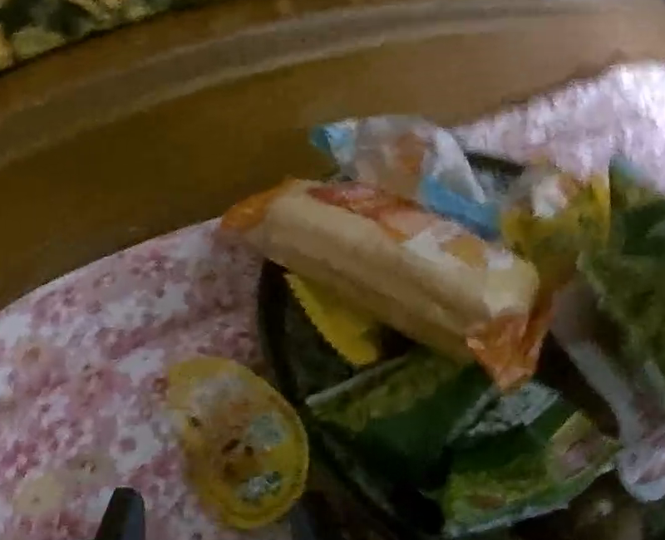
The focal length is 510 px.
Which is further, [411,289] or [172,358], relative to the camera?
[172,358]

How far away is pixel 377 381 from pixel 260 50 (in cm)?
11.0

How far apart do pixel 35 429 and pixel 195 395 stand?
4.8 cm

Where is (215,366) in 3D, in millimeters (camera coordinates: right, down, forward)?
(-33, 27, 138)

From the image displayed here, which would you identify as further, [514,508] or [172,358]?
[172,358]

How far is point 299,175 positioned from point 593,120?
200mm

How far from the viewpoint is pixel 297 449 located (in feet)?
0.39

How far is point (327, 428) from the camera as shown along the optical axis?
0.13 m

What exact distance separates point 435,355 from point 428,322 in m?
0.01

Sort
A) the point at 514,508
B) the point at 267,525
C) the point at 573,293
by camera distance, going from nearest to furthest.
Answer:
the point at 514,508, the point at 267,525, the point at 573,293

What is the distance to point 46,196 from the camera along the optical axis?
0.424 feet

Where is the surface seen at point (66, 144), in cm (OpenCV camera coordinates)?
(-7.1, -3.8, 12.6)

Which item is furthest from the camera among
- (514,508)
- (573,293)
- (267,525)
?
(573,293)

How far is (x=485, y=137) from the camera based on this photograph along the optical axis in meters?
0.23

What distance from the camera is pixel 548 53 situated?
0.828 feet

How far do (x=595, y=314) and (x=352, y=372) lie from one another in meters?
0.07

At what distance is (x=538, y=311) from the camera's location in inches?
4.71

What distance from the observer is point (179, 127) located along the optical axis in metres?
0.15

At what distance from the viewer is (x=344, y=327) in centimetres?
13.1

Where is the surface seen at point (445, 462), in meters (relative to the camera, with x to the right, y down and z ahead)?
(0.027, 0.043, 0.110)

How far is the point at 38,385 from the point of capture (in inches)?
5.03

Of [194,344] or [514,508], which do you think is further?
[194,344]

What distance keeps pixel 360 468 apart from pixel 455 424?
28 mm
